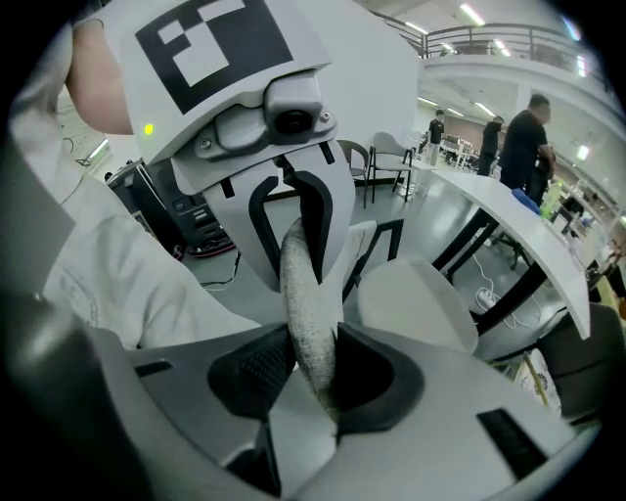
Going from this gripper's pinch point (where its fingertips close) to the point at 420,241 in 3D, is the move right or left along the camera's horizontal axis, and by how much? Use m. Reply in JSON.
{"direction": "right", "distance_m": 1.067}

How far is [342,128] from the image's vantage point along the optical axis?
1.363m

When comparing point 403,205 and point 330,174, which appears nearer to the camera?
point 330,174

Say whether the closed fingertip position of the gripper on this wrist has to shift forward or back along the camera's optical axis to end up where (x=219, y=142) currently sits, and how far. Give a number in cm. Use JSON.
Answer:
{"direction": "back", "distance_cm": 2.5}

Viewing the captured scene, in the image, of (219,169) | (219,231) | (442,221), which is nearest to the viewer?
(219,169)

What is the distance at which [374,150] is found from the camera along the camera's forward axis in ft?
4.574

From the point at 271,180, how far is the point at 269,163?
1.3cm

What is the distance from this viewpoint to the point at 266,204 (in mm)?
1894

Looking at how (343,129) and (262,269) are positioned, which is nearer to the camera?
(262,269)

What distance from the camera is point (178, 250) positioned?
4.159 ft

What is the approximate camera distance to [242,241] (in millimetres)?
113

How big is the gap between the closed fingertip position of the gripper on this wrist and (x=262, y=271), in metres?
0.053

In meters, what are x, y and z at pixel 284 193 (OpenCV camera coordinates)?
(-0.429, -0.781, 1.934)

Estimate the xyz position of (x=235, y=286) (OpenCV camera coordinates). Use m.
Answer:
(-0.648, 0.295, 1.092)

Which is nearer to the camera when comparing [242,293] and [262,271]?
[262,271]

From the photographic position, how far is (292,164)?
0.107 meters

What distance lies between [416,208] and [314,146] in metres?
2.070

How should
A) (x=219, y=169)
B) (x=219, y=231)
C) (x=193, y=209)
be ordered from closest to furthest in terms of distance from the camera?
(x=219, y=169) < (x=193, y=209) < (x=219, y=231)

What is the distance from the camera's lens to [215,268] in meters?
1.194

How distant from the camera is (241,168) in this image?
0.323ft

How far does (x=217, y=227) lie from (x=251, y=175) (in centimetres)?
133.2

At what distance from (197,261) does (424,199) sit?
2.979 m

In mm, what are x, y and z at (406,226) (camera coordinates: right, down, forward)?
(992, -254, 1449)

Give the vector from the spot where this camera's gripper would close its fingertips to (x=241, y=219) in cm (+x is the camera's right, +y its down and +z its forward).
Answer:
(-5.2, -7.7, 0.3)

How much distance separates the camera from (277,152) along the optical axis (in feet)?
0.332

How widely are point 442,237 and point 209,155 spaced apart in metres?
1.939

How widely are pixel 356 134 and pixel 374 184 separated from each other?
25.04 inches
